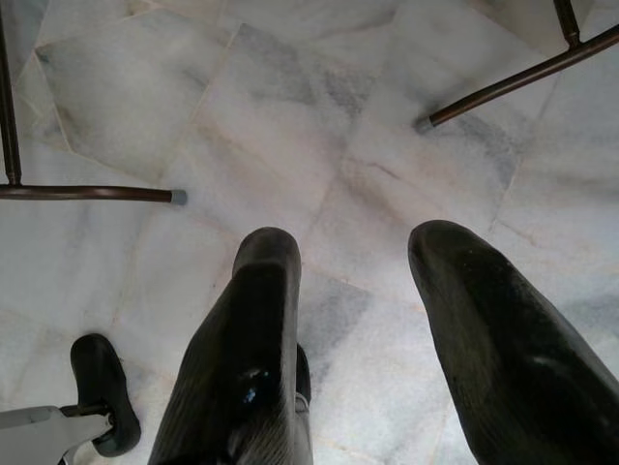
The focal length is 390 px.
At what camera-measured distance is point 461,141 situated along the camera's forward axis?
0.67 meters

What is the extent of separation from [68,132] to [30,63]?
154 millimetres

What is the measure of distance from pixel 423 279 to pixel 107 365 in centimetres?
67.0

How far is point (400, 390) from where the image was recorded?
2.068ft

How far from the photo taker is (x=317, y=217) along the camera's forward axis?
66.1 cm

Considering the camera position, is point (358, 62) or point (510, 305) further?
point (358, 62)

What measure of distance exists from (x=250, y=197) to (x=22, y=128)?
43.2 centimetres

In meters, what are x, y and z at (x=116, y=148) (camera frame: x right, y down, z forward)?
(-0.344, -0.143, 0.681)

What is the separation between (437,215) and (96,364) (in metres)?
0.61

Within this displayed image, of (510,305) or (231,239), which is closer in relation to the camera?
(510,305)

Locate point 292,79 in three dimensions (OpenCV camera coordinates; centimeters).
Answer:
(-3.4, -26.5, 68.7)

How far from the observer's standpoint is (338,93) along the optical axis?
0.68m

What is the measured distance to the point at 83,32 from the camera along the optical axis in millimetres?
709

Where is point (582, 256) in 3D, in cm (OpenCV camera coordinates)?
(45.8, 4.4, 65.5)

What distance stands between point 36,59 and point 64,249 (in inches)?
14.03

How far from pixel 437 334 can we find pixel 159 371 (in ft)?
2.13

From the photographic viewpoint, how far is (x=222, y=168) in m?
0.67

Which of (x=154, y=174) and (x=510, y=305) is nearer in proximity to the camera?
(x=510, y=305)

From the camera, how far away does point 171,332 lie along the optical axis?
64.4 cm

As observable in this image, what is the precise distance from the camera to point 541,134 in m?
0.67

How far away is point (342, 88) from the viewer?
0.68 meters
